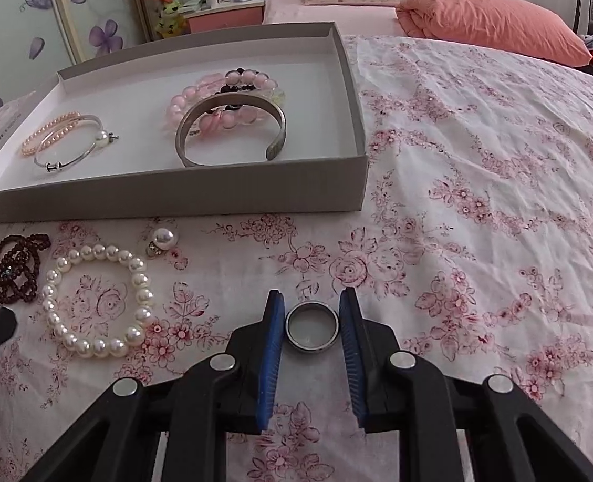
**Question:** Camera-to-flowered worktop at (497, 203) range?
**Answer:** 155 mm

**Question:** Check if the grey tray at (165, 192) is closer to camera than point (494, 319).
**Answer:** no

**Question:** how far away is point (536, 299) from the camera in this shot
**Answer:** 120 mm

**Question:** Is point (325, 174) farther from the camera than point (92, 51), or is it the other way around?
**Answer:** point (92, 51)

